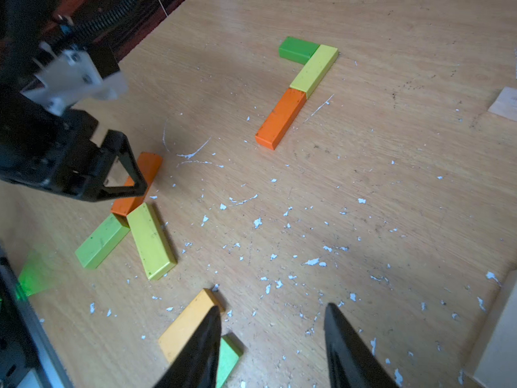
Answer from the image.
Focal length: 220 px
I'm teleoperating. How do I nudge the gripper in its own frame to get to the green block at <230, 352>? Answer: 0.033 m to the left, 0.117 m down and 0.050 m forward.
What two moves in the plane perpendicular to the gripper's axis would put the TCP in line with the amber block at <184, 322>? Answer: 0.080 m to the left and 0.110 m down.
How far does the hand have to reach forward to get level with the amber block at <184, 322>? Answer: 0.071 m.
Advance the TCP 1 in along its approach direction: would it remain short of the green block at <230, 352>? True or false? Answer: True.
